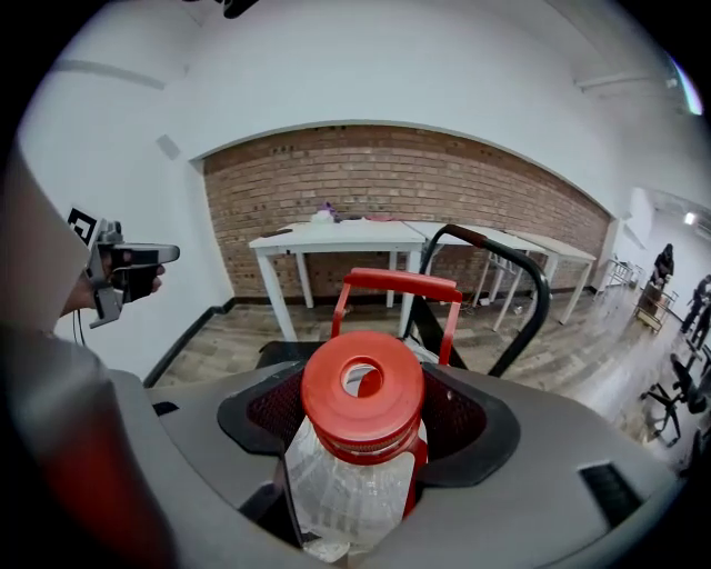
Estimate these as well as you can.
**Question:** Compare the depth of point <340, 418> and point <491, 183>; which is closer to the camera?
**Answer:** point <340, 418>

**Question:** Verify: point <330, 312> has smaller depth from the camera than point <322, 415>. Answer yes or no.
**Answer:** no

**Question:** Please estimate how far point <491, 183> lies from point <498, 167>.
**Answer:** ~16.3 cm

**Question:** the depth at point <244, 219>?
**Answer:** ~115.3 cm

**Question:** Next, the distance between point <340, 418> and point <322, 415>.
**Answer:** ~0.8 cm

**Question:** How far is point <260, 212> from me, looking through this camera?
**Answer:** ~113.9 cm

**Question:** depth from camera for point <498, 167>
**Answer:** ~97.6 cm

**Question:** Tell me how far it is between point <260, 212> and point <330, 312>.
**Answer:** ~100.6 cm

